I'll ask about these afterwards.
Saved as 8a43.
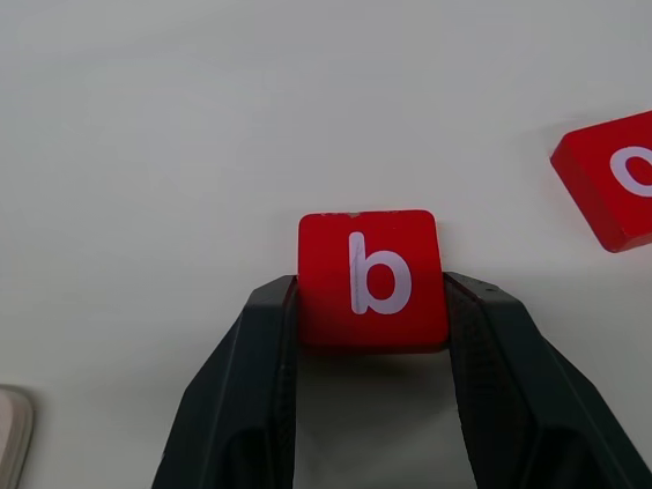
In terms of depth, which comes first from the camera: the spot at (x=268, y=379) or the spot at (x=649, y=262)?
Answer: The spot at (x=268, y=379), it seems.
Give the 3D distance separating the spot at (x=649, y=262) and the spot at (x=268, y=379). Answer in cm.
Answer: Just about 10.3 cm.
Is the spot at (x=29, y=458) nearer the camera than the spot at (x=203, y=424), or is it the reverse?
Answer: It looks like the spot at (x=203, y=424) is nearer.
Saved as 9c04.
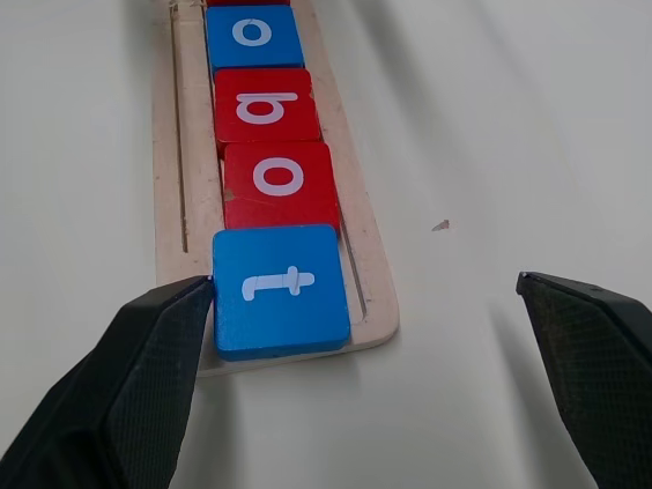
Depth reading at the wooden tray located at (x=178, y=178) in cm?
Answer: I'd say 13.6 cm.
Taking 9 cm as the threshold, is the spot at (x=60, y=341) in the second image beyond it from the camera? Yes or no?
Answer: Yes
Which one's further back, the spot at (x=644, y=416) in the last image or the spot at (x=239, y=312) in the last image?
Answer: The spot at (x=239, y=312) in the last image is more distant.
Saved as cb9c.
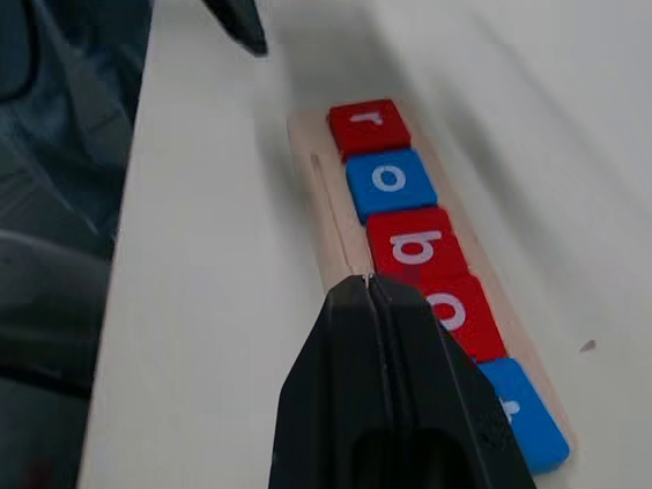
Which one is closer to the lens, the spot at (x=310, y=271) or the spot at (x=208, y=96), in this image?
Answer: Looks like the spot at (x=310, y=271).
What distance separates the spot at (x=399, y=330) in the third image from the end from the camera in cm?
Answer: The depth is 9.1 cm.
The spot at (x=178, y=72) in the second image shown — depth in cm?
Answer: That's 15.5 cm.
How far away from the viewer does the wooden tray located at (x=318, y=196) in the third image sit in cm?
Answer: I'd estimate 18.9 cm.
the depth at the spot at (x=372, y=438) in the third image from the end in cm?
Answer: It's 9.7 cm away.
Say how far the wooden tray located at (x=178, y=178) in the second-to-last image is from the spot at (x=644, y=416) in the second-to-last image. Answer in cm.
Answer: Straight line: 12.3 cm.
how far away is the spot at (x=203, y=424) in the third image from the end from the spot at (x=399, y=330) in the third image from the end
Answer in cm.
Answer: Straight line: 4.4 cm.
